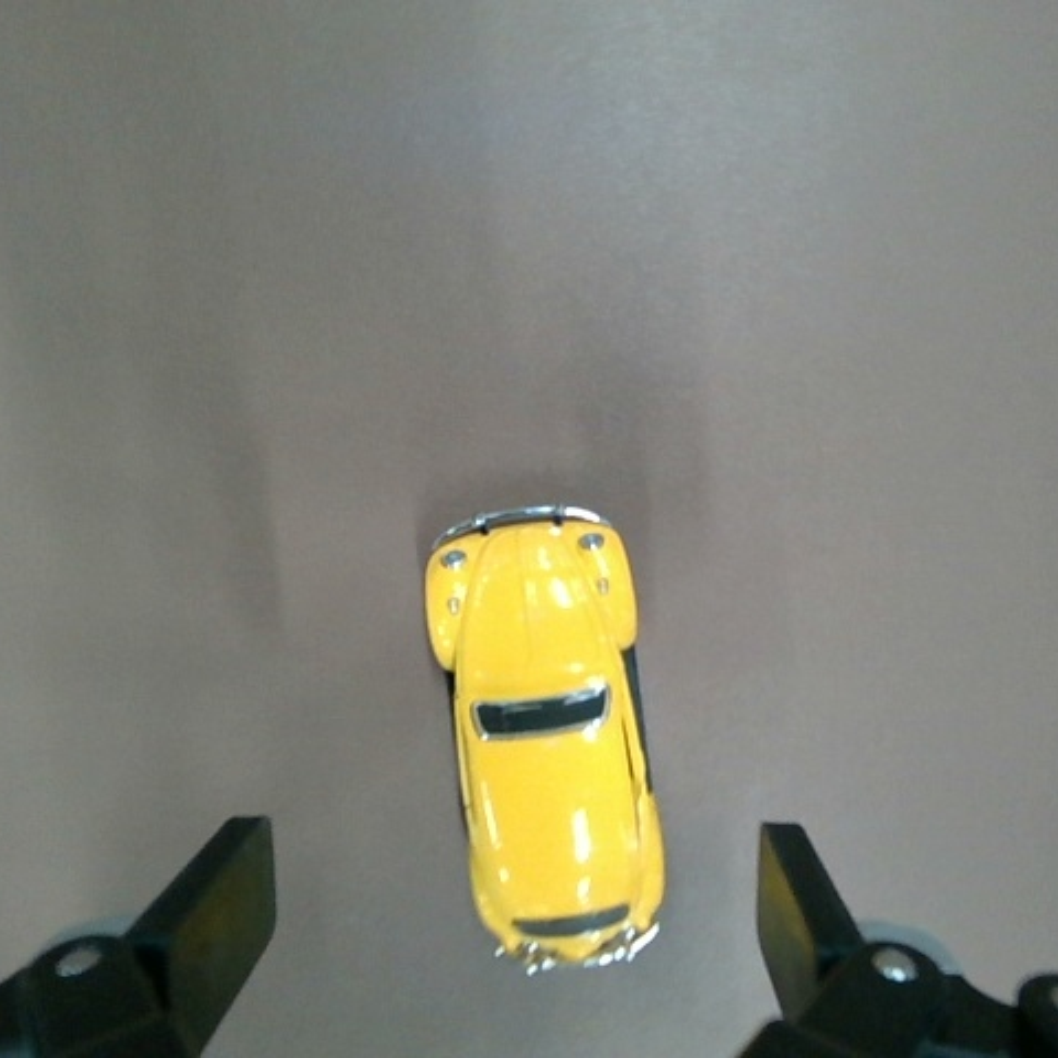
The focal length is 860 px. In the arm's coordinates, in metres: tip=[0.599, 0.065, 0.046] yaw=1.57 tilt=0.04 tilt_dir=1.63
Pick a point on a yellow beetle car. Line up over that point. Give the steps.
Yellow beetle car: pixel (527, 585)
Going straight down, the gripper lands at: (525, 809)
Offset right in the image ≈ 0.002 m
Offset up in the image ≈ 0.047 m
Image right, in the arm's axes = (cos(yaw), sin(yaw)) = (cos(1.57), sin(1.57)) = (0.001, 1.000)
Image up, in the arm's axes = (-sin(yaw), cos(yaw)) = (-1.000, 0.001)
Move = offset right · image right + offset up · image up = 0.002 · (0.001, 1.000) + 0.047 · (-1.000, 0.001) = (-0.047, 0.002) m
Goal = tip + move = (0.599, 0.065) + (-0.047, 0.002) = (0.552, 0.067) m
Length of the move = √((-0.047)² + 0.002²) = 0.047 m
Lined up before moving (within 0.02 m)? 0.047 ≥ 0.02, so no
